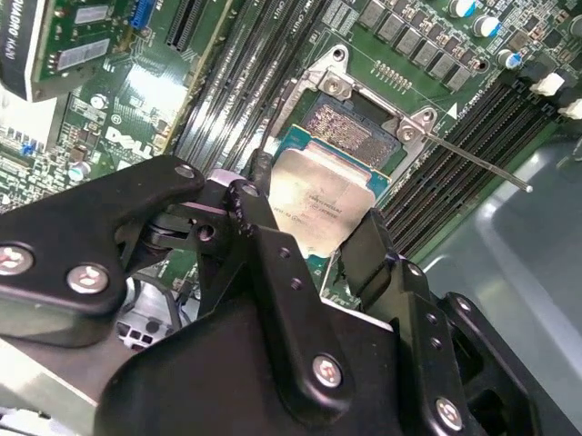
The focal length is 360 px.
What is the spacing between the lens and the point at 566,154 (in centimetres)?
18.3

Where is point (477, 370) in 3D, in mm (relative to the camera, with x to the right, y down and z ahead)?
(52, 42, 98)

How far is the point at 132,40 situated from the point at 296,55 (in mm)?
79

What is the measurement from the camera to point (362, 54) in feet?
0.564

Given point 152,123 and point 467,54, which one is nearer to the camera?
point 467,54

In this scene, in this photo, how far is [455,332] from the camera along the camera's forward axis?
10.6 cm

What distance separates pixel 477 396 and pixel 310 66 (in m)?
0.150

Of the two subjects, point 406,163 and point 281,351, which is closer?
point 281,351

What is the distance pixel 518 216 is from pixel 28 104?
260 millimetres

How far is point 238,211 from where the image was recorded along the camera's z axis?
0.330 feet

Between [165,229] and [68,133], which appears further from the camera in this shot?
[68,133]

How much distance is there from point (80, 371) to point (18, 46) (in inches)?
4.16

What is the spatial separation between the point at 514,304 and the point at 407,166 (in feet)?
0.285

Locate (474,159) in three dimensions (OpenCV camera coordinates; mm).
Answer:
(99, -31, 192)

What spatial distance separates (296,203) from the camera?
143mm

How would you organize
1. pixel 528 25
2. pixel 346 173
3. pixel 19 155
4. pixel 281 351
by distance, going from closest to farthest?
pixel 281 351, pixel 346 173, pixel 528 25, pixel 19 155

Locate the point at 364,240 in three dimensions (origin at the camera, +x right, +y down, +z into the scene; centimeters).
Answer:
(2.9, 0.9, 14.2)

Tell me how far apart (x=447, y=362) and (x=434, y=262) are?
159mm

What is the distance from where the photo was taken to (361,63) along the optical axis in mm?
174

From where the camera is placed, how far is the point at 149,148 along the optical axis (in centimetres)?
20.1

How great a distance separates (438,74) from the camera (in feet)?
0.556

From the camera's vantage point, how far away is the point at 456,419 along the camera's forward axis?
6.7cm

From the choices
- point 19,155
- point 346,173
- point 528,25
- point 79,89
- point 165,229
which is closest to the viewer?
point 165,229
